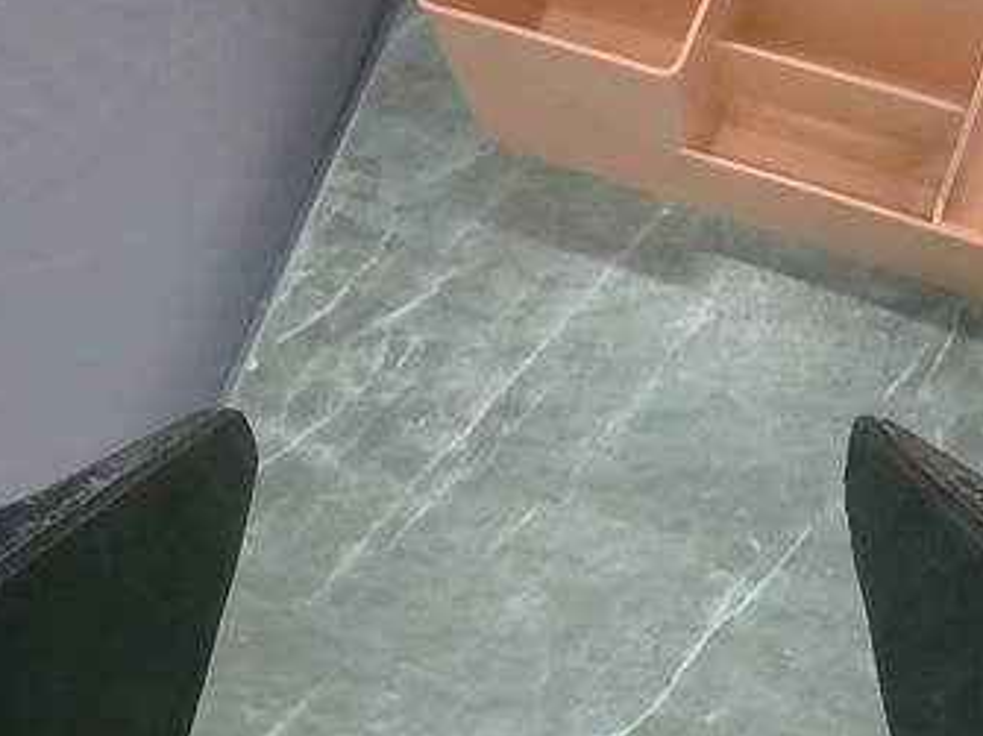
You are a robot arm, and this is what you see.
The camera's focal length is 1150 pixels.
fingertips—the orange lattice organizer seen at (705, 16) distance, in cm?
20.8
